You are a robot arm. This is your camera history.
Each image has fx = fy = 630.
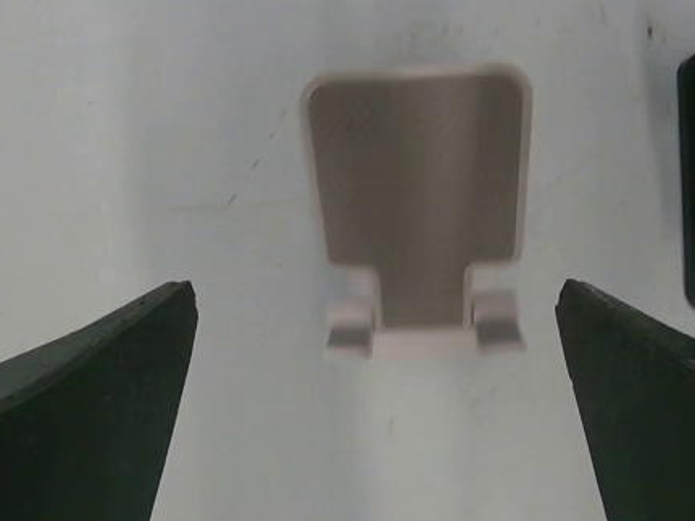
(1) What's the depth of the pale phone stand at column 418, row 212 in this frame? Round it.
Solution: Around 19cm
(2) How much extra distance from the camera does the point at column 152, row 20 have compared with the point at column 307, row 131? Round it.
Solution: Around 12cm
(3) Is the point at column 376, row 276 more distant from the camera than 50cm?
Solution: No
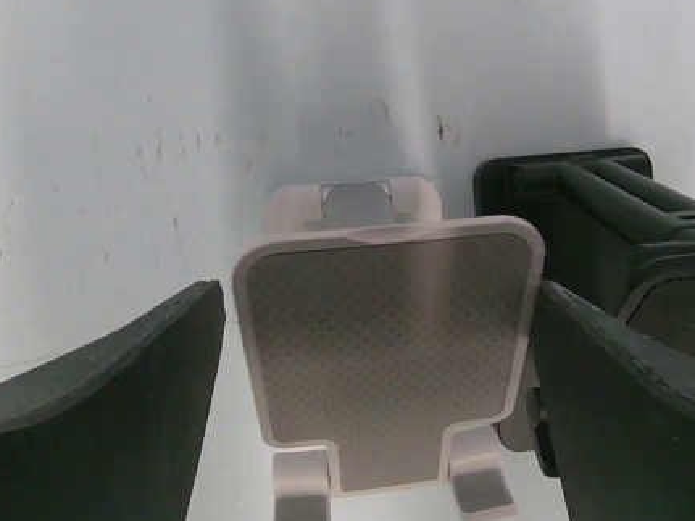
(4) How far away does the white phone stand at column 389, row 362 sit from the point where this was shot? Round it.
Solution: Around 15cm
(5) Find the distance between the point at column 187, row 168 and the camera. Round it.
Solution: Around 24cm
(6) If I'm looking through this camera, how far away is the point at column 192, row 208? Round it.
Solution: Around 24cm
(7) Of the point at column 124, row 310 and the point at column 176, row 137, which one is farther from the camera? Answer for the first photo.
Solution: The point at column 176, row 137
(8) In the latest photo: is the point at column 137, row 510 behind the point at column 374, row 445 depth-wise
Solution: No
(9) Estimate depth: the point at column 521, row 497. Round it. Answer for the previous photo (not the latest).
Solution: Around 28cm
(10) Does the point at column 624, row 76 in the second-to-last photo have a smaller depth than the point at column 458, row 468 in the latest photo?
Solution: No
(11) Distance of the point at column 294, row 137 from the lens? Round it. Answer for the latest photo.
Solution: Around 24cm
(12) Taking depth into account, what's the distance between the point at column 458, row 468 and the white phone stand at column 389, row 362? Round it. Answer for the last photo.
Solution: Around 5cm
